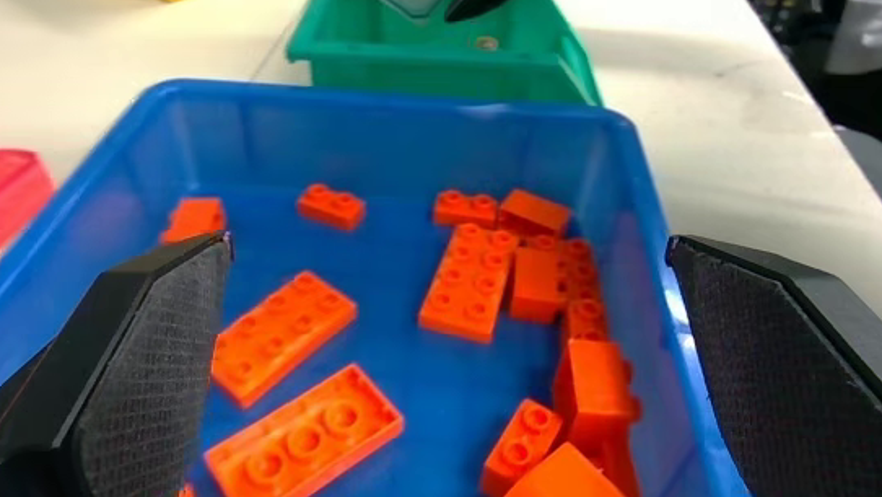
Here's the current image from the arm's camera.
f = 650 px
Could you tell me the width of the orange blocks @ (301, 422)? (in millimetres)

31 millimetres.

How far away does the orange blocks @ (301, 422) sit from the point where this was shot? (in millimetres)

221 millimetres.

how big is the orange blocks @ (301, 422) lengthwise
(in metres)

0.061 metres.

